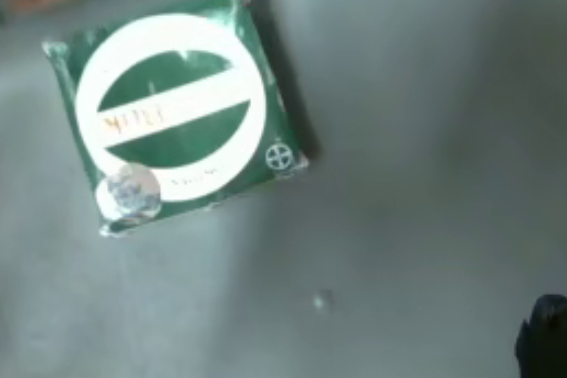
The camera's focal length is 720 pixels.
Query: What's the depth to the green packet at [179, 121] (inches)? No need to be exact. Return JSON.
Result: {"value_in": 8}
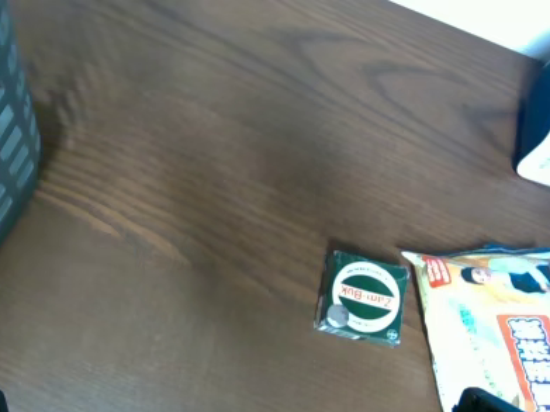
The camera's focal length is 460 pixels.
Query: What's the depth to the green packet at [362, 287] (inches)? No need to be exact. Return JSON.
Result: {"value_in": 14}
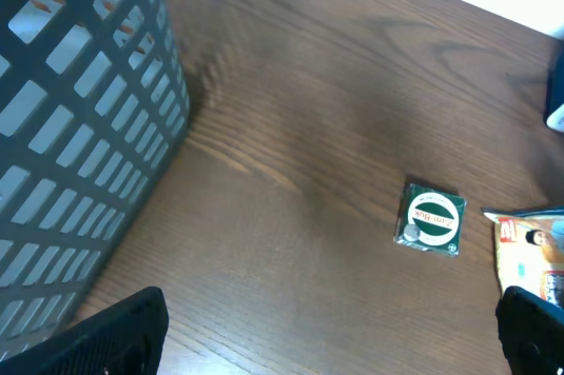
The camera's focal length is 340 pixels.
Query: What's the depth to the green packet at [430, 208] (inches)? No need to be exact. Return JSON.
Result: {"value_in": 14}
